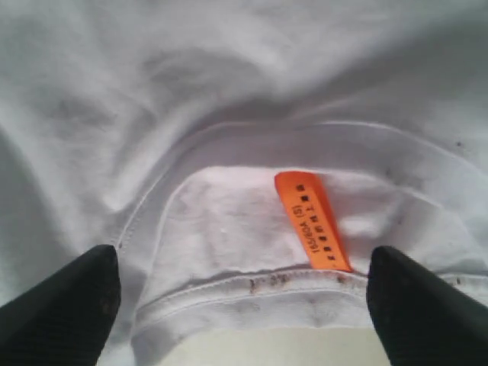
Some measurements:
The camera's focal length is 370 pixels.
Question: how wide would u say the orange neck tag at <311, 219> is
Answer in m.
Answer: 0.016 m

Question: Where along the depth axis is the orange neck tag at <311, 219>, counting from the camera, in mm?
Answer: 147 mm

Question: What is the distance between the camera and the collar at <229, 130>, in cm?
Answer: 14.5 cm

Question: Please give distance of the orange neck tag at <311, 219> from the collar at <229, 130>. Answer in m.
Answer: 0.047 m

